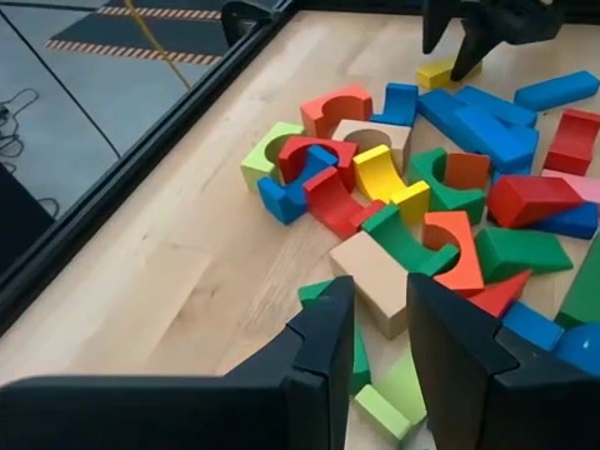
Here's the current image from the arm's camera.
From the camera's view, does the green block located at 586,306 sit to the right or to the left of the plain wooden block located at 361,261?
right
Picture the gripper moving 22cm forward the way it points: would its fingertips end up short of the plain wooden block located at 361,261? True or false?
false
Will the fingertips stop short of the green block located at 586,306 if the gripper is pushed forward 20cm? True or false?
false
